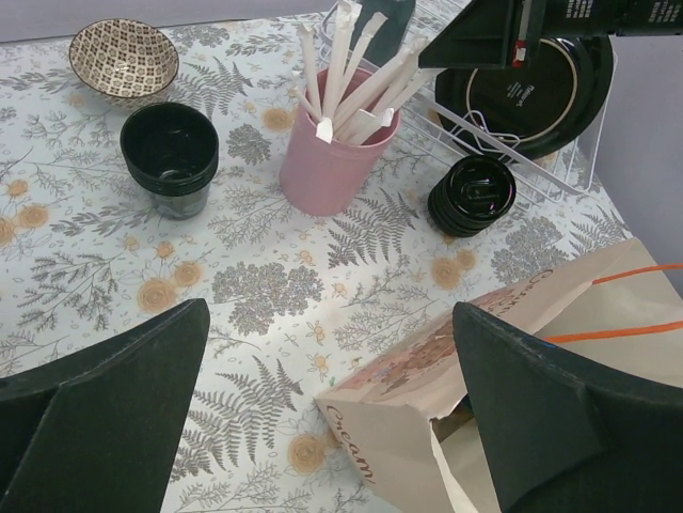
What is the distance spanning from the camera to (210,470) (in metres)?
0.421

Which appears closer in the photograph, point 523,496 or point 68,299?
point 523,496

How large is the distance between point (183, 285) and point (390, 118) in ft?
0.948

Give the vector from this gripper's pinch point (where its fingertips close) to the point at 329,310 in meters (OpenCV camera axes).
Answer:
(-0.003, 0.043, 0.361)

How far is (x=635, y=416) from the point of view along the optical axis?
60 millimetres

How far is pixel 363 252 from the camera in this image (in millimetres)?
549

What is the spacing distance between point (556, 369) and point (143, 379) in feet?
0.307

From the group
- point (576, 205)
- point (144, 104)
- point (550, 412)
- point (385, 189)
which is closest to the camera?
point (550, 412)

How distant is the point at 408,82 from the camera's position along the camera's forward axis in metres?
0.431

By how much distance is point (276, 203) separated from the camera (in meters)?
0.539

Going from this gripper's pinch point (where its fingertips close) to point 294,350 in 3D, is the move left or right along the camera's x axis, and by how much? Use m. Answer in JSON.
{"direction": "left", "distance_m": 0.044}

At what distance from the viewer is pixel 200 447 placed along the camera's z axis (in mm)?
426

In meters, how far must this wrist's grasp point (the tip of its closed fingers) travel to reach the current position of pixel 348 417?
0.260

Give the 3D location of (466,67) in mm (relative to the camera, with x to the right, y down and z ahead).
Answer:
(118, -170, 366)

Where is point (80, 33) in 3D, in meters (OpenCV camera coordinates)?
(-0.291, -0.261, 0.477)

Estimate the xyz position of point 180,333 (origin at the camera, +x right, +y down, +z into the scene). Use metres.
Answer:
(-0.046, 0.022, 0.126)

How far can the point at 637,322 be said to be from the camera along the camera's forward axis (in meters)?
0.332

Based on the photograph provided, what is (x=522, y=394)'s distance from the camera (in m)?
0.096

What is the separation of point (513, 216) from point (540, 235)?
52 millimetres

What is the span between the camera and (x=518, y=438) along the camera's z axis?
0.098 m

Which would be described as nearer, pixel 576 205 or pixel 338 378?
pixel 338 378

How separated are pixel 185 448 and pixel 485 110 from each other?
0.556 m

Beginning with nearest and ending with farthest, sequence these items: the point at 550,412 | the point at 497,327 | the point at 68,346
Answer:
1. the point at 550,412
2. the point at 497,327
3. the point at 68,346

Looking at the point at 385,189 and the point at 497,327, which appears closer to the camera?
the point at 497,327

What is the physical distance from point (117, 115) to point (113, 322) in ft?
0.863

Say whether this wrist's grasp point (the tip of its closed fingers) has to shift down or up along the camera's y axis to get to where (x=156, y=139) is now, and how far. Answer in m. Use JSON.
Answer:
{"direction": "up", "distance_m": 0.143}
